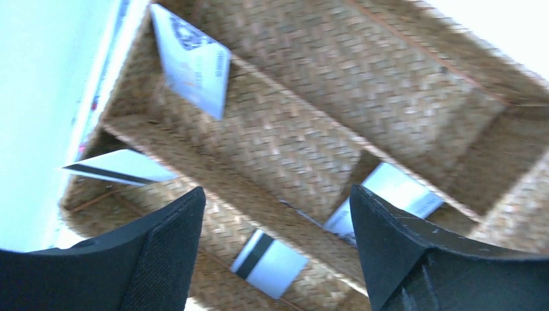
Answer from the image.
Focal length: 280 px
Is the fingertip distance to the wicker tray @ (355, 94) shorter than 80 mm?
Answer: no
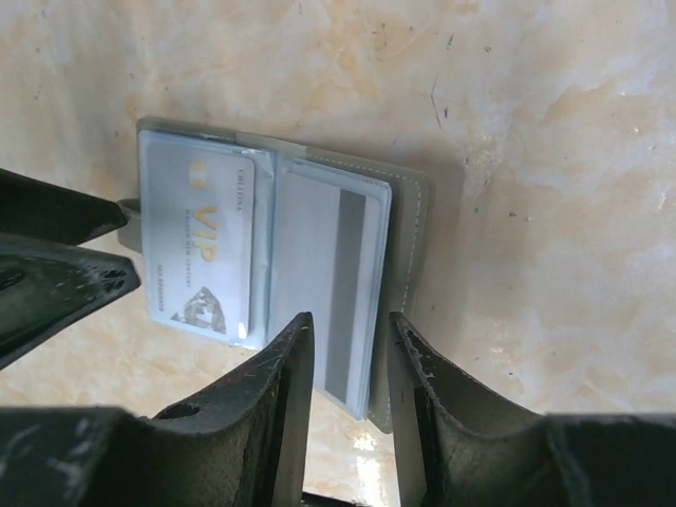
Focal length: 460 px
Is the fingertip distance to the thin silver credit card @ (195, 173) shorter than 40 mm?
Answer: no
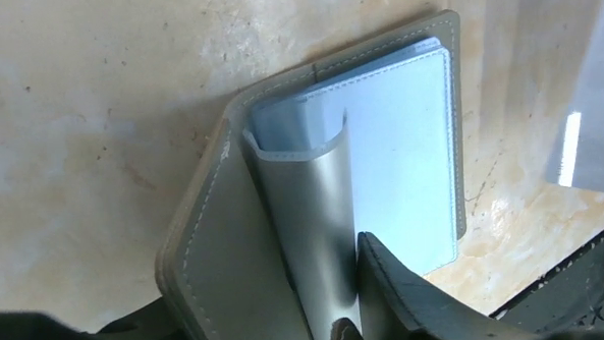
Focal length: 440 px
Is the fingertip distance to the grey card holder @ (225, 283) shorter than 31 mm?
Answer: no
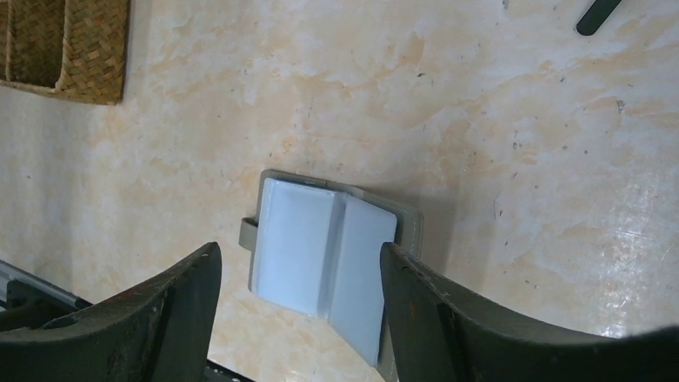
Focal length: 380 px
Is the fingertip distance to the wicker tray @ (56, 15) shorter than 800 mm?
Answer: yes
